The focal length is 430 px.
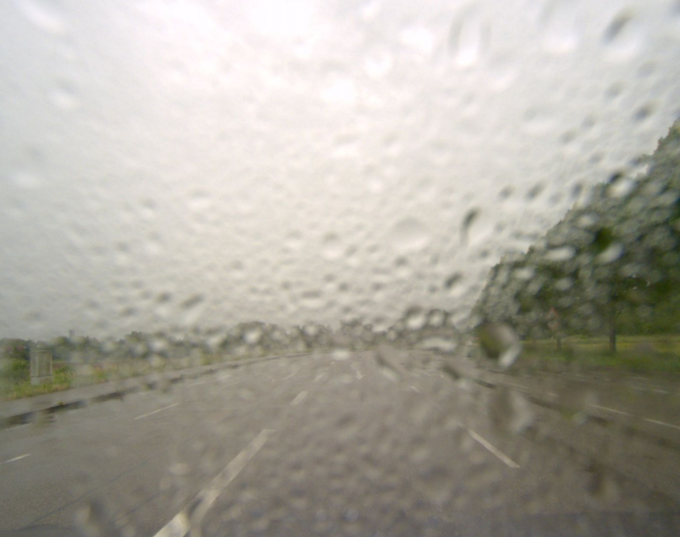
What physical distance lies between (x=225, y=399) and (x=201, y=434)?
513 cm

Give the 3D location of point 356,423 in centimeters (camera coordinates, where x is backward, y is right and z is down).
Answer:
(-831, 34, 314)

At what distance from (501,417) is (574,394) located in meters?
4.33

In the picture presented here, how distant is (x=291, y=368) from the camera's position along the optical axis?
81.9 feet

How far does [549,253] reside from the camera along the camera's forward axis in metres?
32.2

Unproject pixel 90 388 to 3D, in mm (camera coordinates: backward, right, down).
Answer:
(-15971, -9435, 4597)

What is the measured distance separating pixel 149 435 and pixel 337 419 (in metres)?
3.70

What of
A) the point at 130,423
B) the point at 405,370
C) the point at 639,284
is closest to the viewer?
the point at 130,423

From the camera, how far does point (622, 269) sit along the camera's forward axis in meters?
22.7

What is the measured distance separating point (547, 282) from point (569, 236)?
335 centimetres

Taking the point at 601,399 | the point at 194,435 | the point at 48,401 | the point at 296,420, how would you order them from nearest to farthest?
the point at 194,435, the point at 296,420, the point at 601,399, the point at 48,401

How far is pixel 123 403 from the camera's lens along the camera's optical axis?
14489mm

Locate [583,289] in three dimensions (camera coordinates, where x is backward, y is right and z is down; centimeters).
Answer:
(-3052, 1733, 164)

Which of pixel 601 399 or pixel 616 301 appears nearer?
pixel 601 399

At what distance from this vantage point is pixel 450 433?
7.11m

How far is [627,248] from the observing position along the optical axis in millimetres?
21396

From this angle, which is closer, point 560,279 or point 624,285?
point 624,285

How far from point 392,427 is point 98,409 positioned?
30.2 ft

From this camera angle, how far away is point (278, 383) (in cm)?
1686

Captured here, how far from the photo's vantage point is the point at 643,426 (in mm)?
7211

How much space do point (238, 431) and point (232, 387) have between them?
890 cm

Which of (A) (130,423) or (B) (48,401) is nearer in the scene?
(A) (130,423)

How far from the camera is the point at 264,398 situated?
40.7ft
